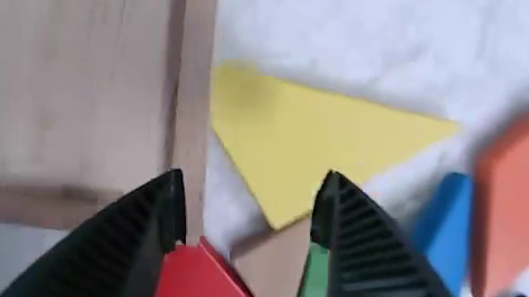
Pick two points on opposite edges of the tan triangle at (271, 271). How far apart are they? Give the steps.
Physical size ≈ 2.4 cm
Edge pixels: (231, 262), (301, 278)
Apparent size = √((301 − 231)² + (278 − 262)²) = 72 px
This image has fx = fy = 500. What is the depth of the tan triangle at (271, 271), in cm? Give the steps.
Distance from the camera = focal length × physical size ÷ apparent size = 500 × 2.4 ÷ 72 = 16.7 cm
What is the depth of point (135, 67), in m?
0.17
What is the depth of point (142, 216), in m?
0.11
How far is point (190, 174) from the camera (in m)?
0.17
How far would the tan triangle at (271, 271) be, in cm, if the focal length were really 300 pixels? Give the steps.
Distance from the camera = focal length × physical size ÷ apparent size = 300 × 2.4 ÷ 72 = 10.0 cm
